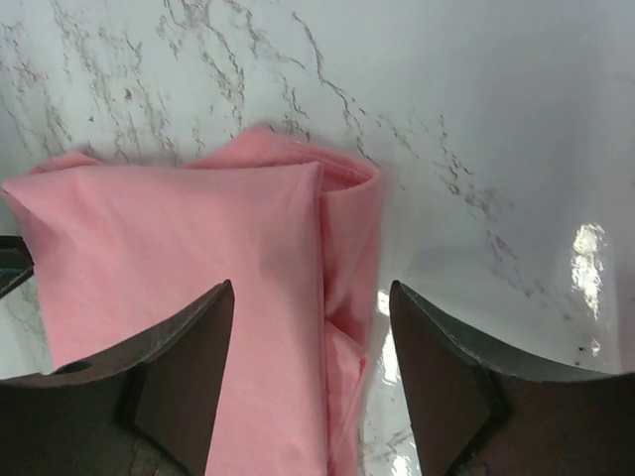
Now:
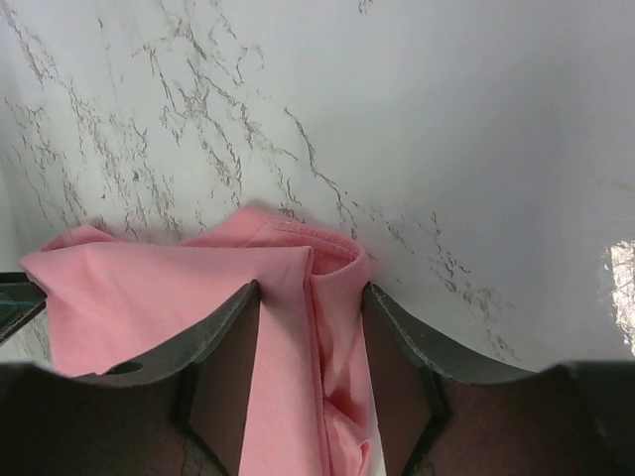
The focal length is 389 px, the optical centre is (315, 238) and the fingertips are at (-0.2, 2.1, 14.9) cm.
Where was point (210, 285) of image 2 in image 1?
[211, 206]
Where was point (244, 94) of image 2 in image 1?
[250, 0]
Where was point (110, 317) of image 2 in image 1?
[100, 241]
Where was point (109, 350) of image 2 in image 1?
[99, 280]
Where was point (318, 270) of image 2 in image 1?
[328, 187]
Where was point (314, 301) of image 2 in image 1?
[321, 218]
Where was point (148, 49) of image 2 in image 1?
out of view
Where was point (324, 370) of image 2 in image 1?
[327, 290]
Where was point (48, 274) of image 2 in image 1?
[35, 199]
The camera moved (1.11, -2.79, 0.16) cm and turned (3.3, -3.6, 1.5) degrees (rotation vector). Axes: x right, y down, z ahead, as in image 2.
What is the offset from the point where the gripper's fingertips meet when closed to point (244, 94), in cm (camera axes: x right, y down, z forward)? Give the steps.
Match in image 1: (250, 0)
Lens distortion: small
With the camera's turn undone = (250, 0) rotated by (-3.3, 3.6, -1.5) degrees = (271, 33)
Parallax in y = 33 - 94 = -61 px
Pixels from centre = 33 - 238 = -205 px
Depth = (focal length * move down - pixels from centre * move ahead) / parallax = (389 * (-2.79) - (-205) * 0.16) / (-61) = (-1085.31 - (-32.8)) / (-61) = -1052.51 / (-61) = 17.3 cm
Right of the camera = (x - centre x) * depth / focal length = (244 - 315) * 17.3 / 389 = -3.2 cm
Down from the camera = (y - centre y) * depth / focal length = (94 - 238) * 17.3 / 389 = -6.4 cm
Offset = (right, down, depth) - fingertips = (-3.2, -6.4, 17.3) - (-0.2, 2.1, 14.9) = (-3.0, -8.5, 2.4) cm
Would the fingertips close on that exact spot? no
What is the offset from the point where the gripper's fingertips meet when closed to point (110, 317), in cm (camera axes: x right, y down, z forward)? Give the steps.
Match in image 1: (100, 241)
Lens distortion: small
With the camera's turn undone = (100, 241) rotated by (-3.3, 3.6, -1.5) degrees = (131, 268)
Parallax in y = 268 - 317 = -49 px
Pixels from centre = 268 - 238 = 30 px
Depth = (focal length * move down - pixels from centre * move ahead) / parallax = (389 * (-2.79) - 30 * 0.16) / (-49) = (-1085.31 - 4.8) / (-49) = -1090.11 / (-49) = 22.2 cm
Right of the camera = (x - centre x) * depth / focal length = (110 - 315) * 22.2 / 389 = -11.7 cm
Down from the camera = (y - centre y) * depth / focal length = (317 - 238) * 22.2 / 389 = 4.5 cm
Offset = (right, down, depth) - fingertips = (-11.7, 4.5, 22.2) - (-0.2, 2.1, 14.9) = (-11.5, 2.4, 7.3) cm
Would the fingertips close on that exact spot? no
